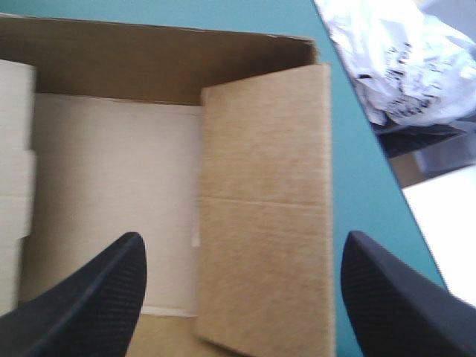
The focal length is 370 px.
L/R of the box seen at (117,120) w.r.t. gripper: Left.
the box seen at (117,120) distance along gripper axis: 203 millimetres.
